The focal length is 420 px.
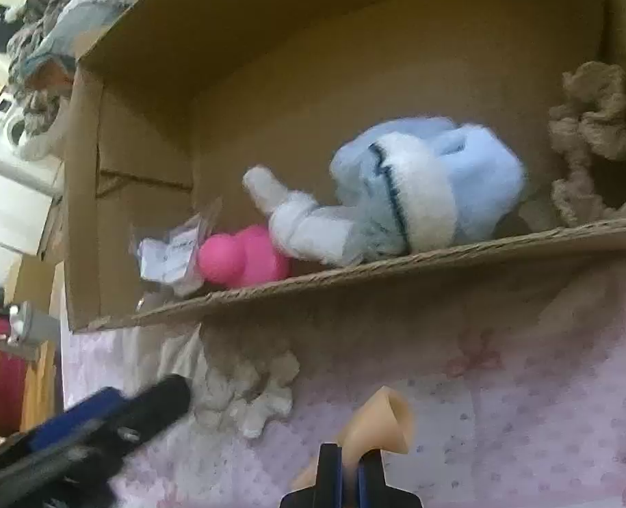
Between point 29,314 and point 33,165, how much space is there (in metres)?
1.57

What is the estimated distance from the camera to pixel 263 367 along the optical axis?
0.22m

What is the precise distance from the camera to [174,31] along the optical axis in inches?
9.27

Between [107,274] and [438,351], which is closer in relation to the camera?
[438,351]

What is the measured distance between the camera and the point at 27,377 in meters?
1.32

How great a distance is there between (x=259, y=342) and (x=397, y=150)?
143 mm

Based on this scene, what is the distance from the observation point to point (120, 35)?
0.734 feet

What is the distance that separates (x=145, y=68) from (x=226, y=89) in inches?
2.53

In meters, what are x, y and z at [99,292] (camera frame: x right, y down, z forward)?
(-0.125, 0.017, 0.224)

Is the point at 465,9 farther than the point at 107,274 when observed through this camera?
No

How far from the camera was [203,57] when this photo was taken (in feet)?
0.89

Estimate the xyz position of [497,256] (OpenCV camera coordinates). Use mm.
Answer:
(51, -1, 110)

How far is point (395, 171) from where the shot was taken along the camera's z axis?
12.8 centimetres

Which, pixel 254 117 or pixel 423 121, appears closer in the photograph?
pixel 423 121

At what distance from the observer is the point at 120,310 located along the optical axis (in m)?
0.23

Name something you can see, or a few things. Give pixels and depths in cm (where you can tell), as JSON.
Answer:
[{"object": "plush", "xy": [408, 199], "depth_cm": 12.7}, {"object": "box", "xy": [490, 267]}]

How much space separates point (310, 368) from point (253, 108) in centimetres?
18.1

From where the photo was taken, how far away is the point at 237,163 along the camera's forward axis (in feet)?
0.92
